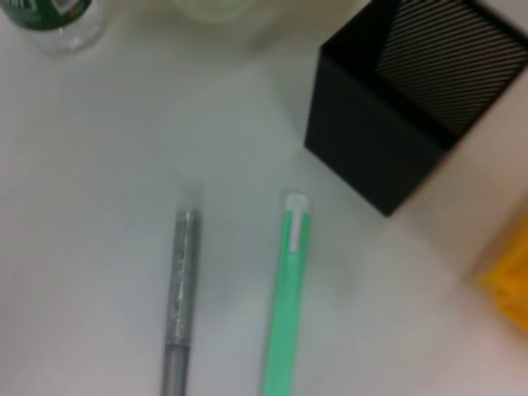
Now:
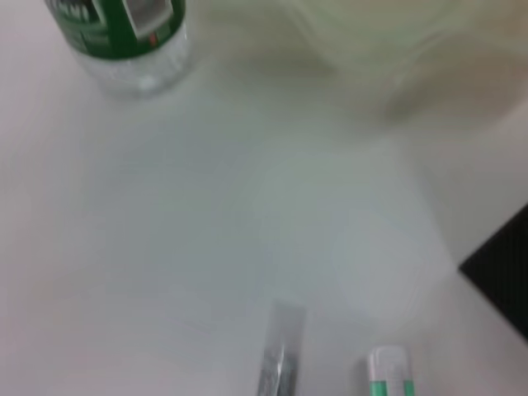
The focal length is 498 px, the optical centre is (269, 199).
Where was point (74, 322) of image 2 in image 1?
[51, 209]
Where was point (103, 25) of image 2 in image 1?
[34, 8]
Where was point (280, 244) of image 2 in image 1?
[181, 144]
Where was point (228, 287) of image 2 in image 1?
[150, 176]
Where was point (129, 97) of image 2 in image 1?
[63, 54]
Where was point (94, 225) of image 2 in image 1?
[53, 147]
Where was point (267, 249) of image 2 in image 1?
[173, 149]
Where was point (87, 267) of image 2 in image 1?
[54, 174]
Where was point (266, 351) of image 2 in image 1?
[178, 210]
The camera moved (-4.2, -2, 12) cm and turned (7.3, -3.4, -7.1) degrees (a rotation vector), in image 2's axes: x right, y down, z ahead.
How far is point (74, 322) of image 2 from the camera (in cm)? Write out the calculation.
Same point in image 1: (51, 209)
Lens distortion: small
With the camera's turn undone = (51, 209) rotated by (-7.3, 3.4, 7.1) degrees = (80, 247)
Parallax in y = 247 - 322 = -75 px
Pixels from centre = 247 - 199 = 48 px
Depth = (focal length * move down - pixels from centre * move ahead) / parallax = (498 * (-2) - 48 * 12) / (-75) = (-996 - 576) / (-75) = -1572 / (-75) = 21.0 cm
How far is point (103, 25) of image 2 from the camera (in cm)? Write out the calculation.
Same point in image 1: (34, 8)
Lens distortion: small
With the camera's turn undone = (34, 8) rotated by (-7.3, 3.4, 7.1) degrees = (98, 58)
Parallax in y = 58 - 25 = 33 px
Pixels from centre = 58 - 199 = -141 px
Depth = (focal length * move down - pixels from centre * move ahead) / parallax = (498 * (-2) - (-141) * 12) / 33 = (-996 - (-1692)) / 33 = 696 / 33 = 21.1 cm
